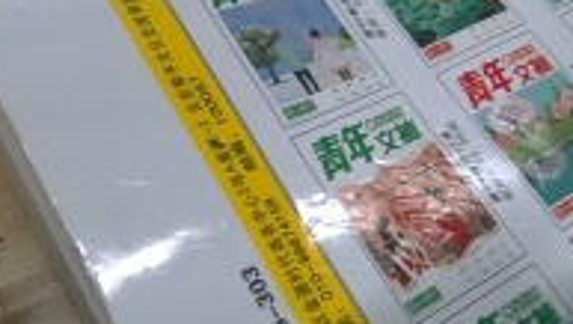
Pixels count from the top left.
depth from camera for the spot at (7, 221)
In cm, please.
approx. 10.7 cm
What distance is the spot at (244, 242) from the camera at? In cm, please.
approx. 9.3 cm
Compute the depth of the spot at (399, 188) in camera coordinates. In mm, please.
approx. 106 mm
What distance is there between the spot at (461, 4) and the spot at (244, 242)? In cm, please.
approx. 6.9 cm
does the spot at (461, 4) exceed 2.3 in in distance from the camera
yes
